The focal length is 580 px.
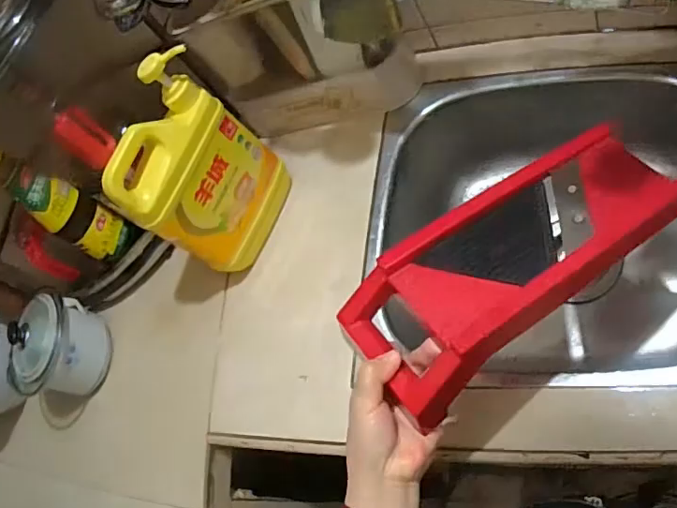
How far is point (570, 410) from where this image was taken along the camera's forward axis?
463mm

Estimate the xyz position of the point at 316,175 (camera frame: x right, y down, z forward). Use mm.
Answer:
(-29, -95, 700)

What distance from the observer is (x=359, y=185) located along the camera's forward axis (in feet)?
2.177

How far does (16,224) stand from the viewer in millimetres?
743

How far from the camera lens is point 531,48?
0.616m

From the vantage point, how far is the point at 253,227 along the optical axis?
0.668 m

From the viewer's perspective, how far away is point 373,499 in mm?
391

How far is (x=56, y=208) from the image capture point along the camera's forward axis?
664 millimetres

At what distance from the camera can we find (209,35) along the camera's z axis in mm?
638

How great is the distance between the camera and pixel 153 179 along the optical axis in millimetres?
543

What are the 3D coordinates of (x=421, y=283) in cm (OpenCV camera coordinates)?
(6.2, 2.2, 42.3)
